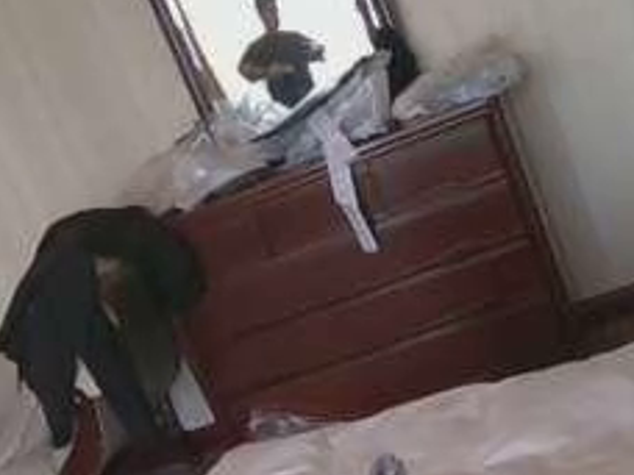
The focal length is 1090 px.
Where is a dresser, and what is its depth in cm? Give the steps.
Pixel: (312, 329)
Edges: (187, 337), (542, 225)
Size in the image = √((542 − 187)² + (337 − 225)²) = 372 px
True size ≈ 113.4 cm
Distance = focal length × true size / size in the image = 1090 × 113.4 / 372 = 332.3 cm
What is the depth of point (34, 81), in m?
3.618
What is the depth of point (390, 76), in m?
3.241
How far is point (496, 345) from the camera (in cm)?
324.5
